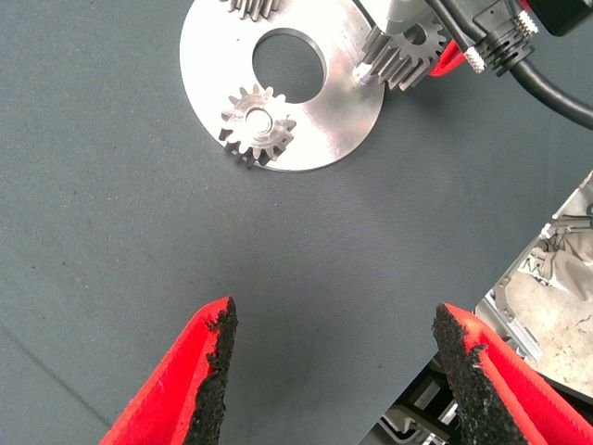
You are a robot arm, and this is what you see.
the carrier pin at 360,77 range from camera - 9.7 in
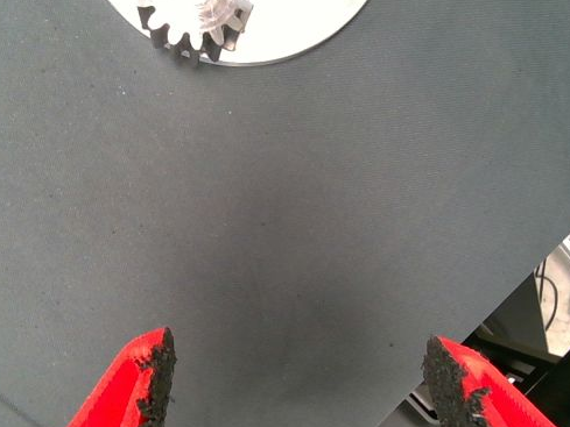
pixel 255,104 range from camera - 7.8 in
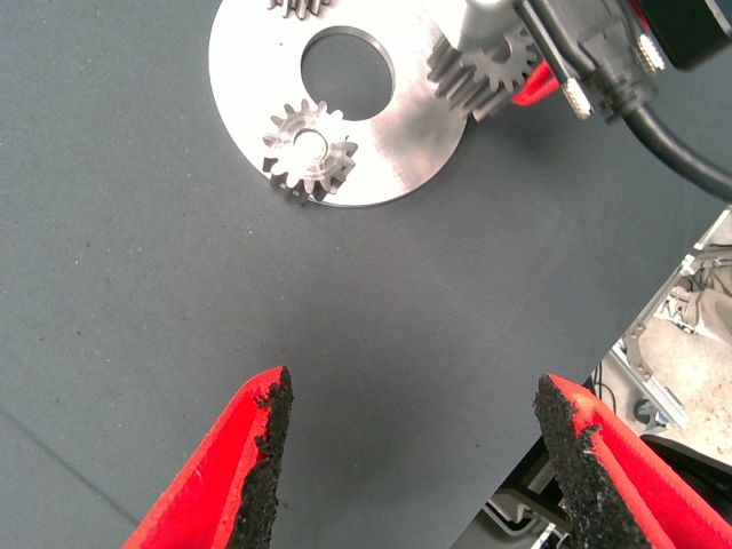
the plate at 251,70 range from camera - 8.6 in
